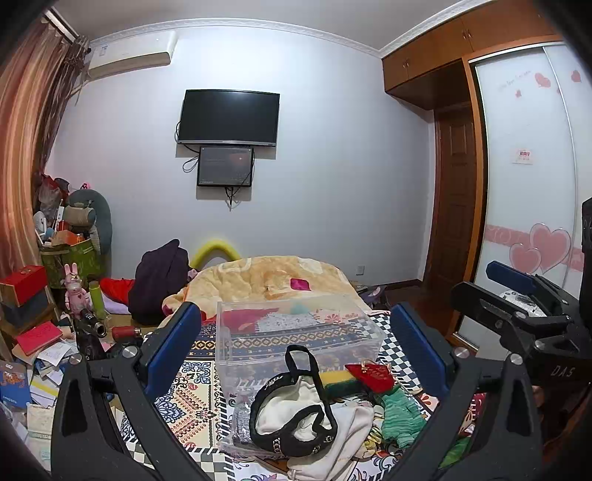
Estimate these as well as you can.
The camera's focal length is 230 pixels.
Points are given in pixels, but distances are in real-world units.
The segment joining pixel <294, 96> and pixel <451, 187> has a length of 6 feet.
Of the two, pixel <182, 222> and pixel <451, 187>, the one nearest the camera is pixel <182, 222>.
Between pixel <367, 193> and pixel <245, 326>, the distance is 6 feet.
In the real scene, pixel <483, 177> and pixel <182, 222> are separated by 7 feet, point to point.
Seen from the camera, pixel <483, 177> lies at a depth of 3 feet.
